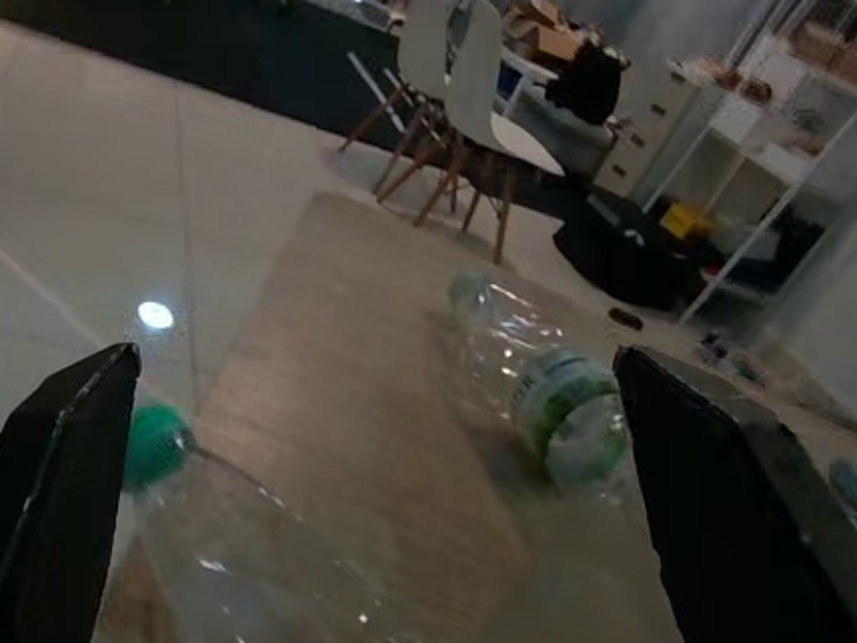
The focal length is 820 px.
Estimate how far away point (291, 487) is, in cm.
36.9
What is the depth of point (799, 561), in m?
0.070
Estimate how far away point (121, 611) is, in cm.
27.7
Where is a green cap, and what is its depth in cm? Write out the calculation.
Pixel: (163, 439)
Edge pixels: (155, 480), (165, 405)
Apparent span = sqrt((165 - 155)^2 + (480 - 405)^2) = 76 px
True span ≈ 2.9 cm
Depth = focal length * true span / apparent span = 820 * 2.9 / 76 = 31.3 cm
